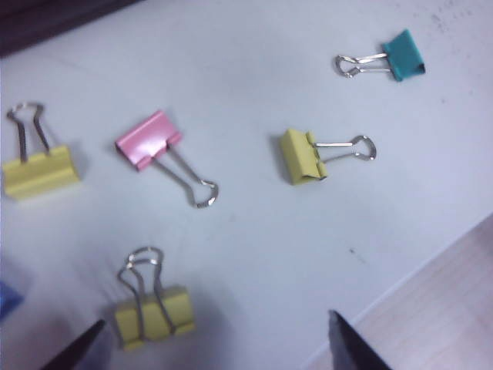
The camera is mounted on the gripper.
Rotate this picture by 180°. Which side is the blue clip @ [401, 53] on relative to the yellow clip @ [36, 173], left or right?
A. left
B. right
A.
Suppose a camera move to centre the blue clip @ [401, 53] is too small. Which side of centre will the blue clip @ [401, 53] still be on, left or right?
A. left
B. right
B.
Which way would a fan aimed from the pink clip @ [149, 139] at the yellow clip @ [36, 173] push the air, right or left as seen by the camera?
A. left
B. right
A.
If you faced the camera, which of your ears, left or right, would be farther from the pink clip @ [149, 139]?
A. right
B. left
B.
